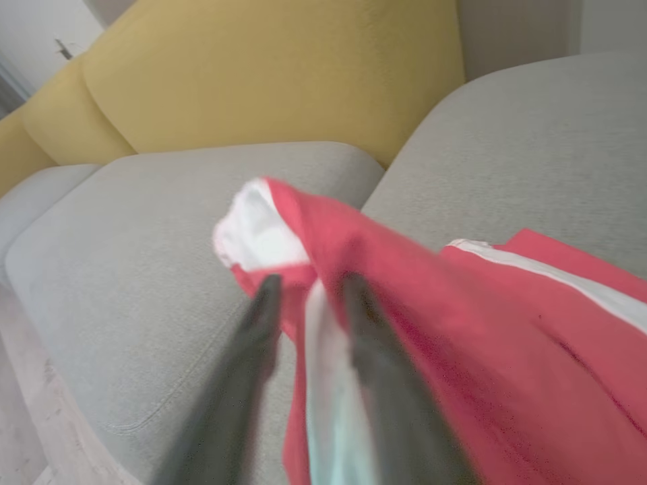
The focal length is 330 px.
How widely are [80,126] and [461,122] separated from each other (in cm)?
148.8

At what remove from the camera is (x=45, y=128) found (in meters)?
1.57

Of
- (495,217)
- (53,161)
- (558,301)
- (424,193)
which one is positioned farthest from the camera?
(53,161)

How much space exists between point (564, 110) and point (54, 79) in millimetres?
1722

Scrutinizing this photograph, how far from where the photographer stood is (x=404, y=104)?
1.856 ft

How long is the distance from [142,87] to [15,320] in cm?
131.9

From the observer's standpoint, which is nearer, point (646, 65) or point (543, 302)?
point (543, 302)

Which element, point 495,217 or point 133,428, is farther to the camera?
point 133,428

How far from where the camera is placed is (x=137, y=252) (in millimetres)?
520

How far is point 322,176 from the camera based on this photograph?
0.51m

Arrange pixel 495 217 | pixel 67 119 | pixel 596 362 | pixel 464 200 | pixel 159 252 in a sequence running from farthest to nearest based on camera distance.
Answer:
pixel 67 119 → pixel 159 252 → pixel 464 200 → pixel 495 217 → pixel 596 362

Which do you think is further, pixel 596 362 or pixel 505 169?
pixel 505 169

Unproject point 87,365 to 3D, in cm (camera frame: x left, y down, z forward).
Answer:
(30.9, 16.1, 40.7)

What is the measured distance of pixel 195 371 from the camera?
0.36 meters

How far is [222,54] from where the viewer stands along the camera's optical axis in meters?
0.64

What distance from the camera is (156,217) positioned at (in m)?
0.58

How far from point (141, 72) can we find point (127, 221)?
46.1 centimetres

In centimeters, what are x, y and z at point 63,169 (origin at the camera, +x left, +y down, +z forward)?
(126.4, -35.8, 154.5)

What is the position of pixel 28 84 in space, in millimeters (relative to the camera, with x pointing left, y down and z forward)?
(2014, -1087, 2142)

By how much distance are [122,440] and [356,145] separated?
0.56m

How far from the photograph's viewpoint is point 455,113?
44.6cm

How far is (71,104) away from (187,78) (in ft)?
2.61

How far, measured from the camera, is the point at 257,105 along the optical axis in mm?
684
